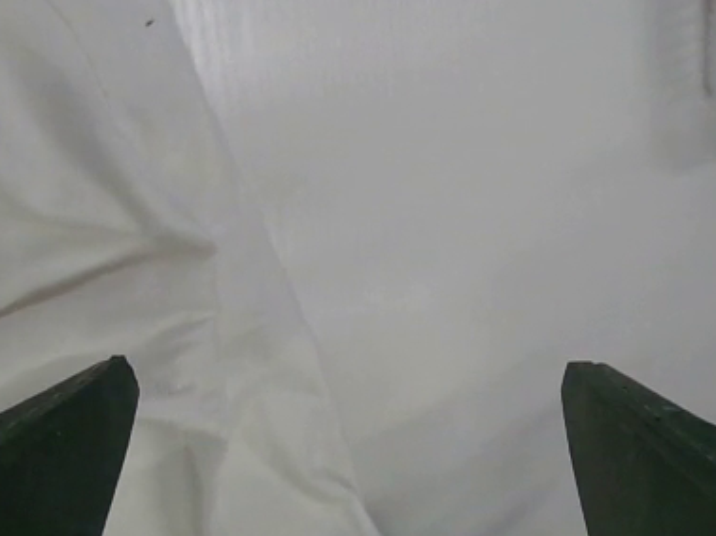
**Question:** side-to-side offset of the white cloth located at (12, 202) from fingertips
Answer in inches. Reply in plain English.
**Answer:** With respect to the gripper tips, the lateral displacement of the white cloth located at (12, 202) is 4.5 inches to the left.

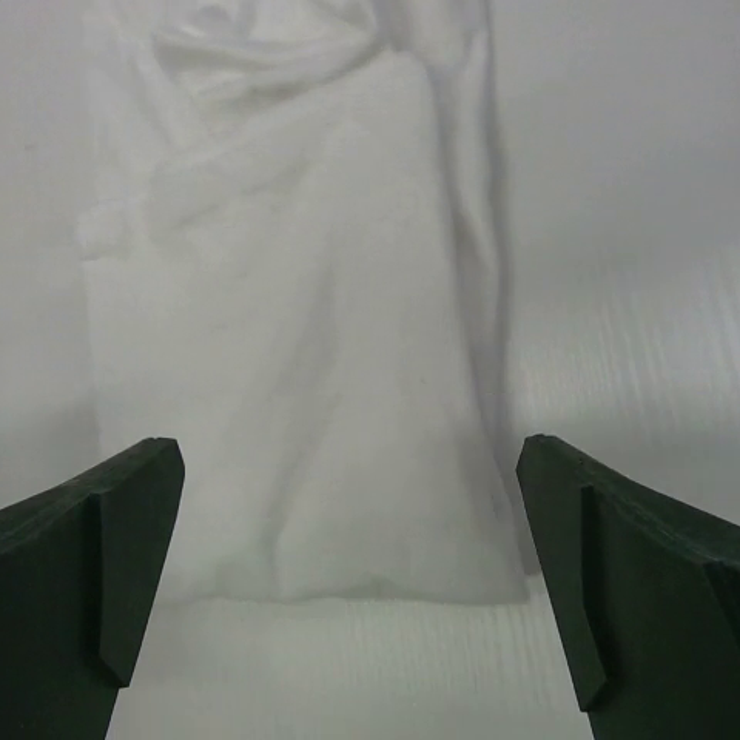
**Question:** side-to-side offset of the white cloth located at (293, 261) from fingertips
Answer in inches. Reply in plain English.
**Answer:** With respect to the gripper tips, the lateral displacement of the white cloth located at (293, 261) is 1.3 inches to the left.

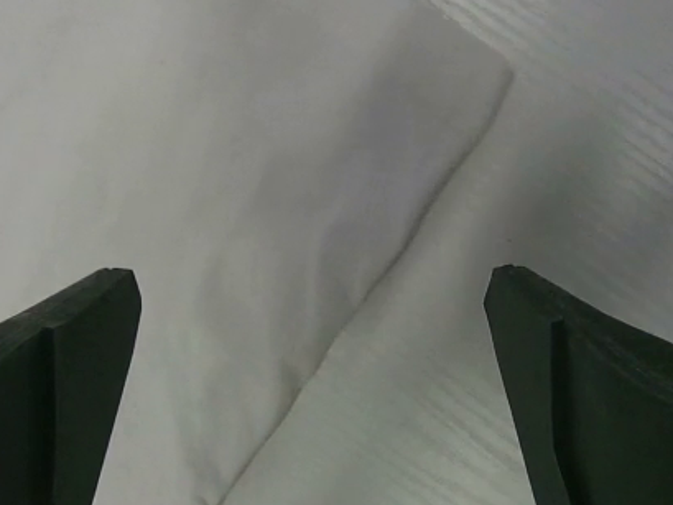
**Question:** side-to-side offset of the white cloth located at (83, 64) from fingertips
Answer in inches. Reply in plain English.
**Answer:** With respect to the gripper tips, the lateral displacement of the white cloth located at (83, 64) is 2.8 inches to the left.

